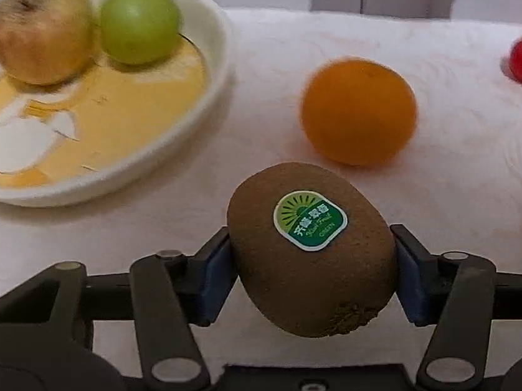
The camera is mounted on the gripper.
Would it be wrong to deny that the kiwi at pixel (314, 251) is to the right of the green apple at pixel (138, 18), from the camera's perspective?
yes
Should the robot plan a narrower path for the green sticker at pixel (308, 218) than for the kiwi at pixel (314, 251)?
yes
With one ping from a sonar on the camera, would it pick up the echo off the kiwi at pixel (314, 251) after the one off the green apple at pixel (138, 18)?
no
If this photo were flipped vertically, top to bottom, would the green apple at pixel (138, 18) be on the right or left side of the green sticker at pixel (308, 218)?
left
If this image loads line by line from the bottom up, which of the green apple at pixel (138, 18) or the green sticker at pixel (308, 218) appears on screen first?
the green sticker
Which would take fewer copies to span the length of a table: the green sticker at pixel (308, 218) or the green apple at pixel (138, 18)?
the green apple
